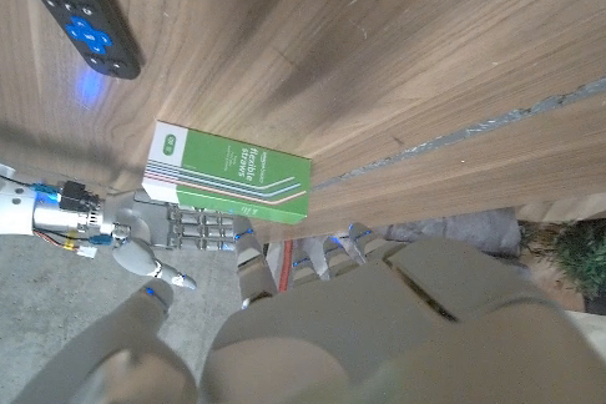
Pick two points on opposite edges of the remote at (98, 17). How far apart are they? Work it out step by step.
Real size ≈ 4.1 cm
Endpoints: (70, 38), (117, 4)
Size in pixels = √((117 - 70)² + (38 - 4)²) = 58 px
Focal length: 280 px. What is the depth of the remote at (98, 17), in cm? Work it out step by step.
Distance = focal length · real size / size in pixels = 280 · 4.1 / 58 = 19.8 cm
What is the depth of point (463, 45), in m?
0.20
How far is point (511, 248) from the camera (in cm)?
45.1
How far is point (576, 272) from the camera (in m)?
0.38
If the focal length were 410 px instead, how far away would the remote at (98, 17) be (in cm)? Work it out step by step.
Distance = focal length · real size / size in pixels = 410 · 4.1 / 58 = 29.0 cm
